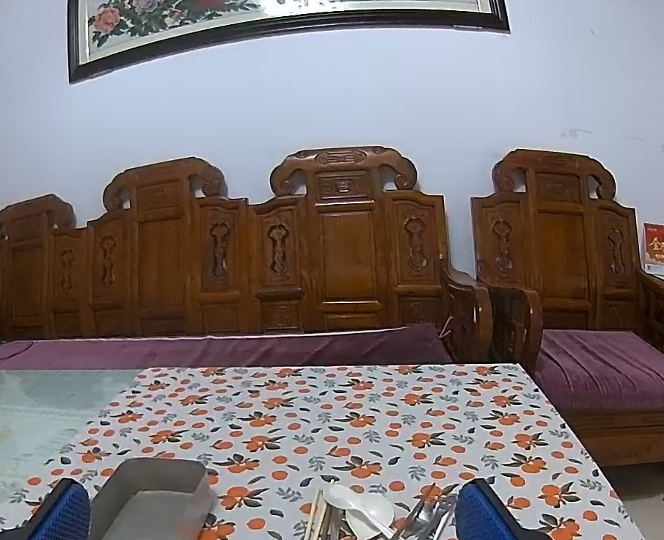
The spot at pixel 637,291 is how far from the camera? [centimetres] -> 145.6
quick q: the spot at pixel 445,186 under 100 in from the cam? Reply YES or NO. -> YES
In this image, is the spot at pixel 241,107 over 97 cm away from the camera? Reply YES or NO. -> YES
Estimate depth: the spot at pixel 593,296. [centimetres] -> 149.7
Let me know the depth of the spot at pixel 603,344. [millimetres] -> 1279
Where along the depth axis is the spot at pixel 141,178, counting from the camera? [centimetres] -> 168.2
